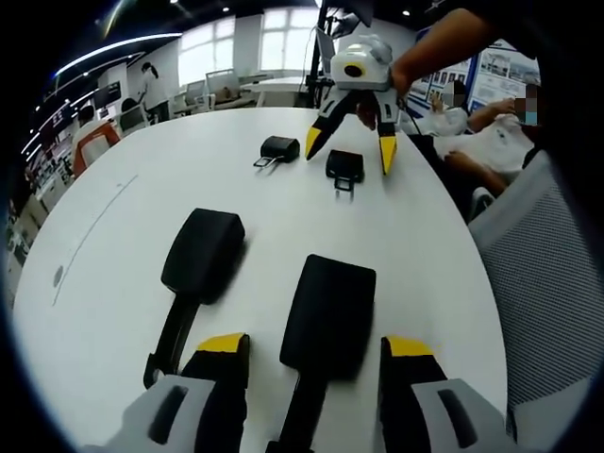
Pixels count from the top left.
is the camera less than 10 centimetres away from the surface at (x=331, y=225)
Return a boolean. False
Check whether the surface at (x=411, y=229) lies at a greater depth than the surface at (x=409, y=202). Return a boolean. False
What distance separates the surface at (x=451, y=273) from the surface at (x=331, y=225)? Tell me briefly. Straight line: 13.6 centimetres.
The surface at (x=418, y=171) is less than 19 centimetres from camera, true? Return a boolean. False
Estimate the camera's range to the surface at (x=280, y=75). Tell me briefly. 285.0 centimetres.
For this image, is the surface at (x=451, y=273) less than 30 centimetres away from the camera? Return a boolean. True
